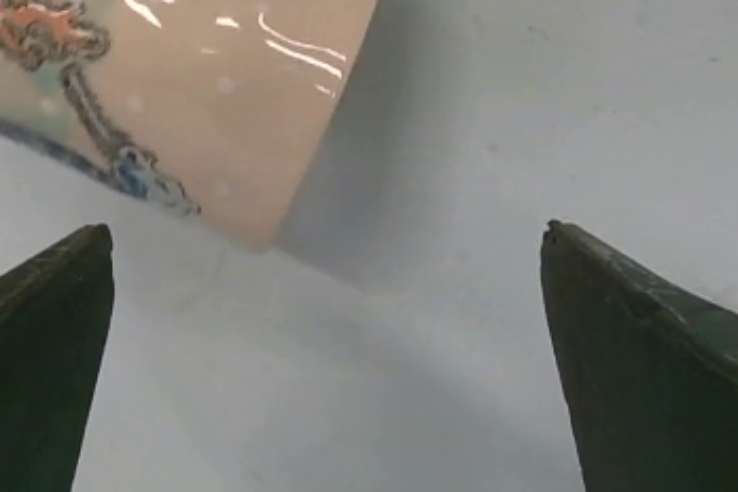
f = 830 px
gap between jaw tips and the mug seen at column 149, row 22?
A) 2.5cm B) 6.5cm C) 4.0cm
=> B)
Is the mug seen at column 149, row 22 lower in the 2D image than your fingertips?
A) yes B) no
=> B)
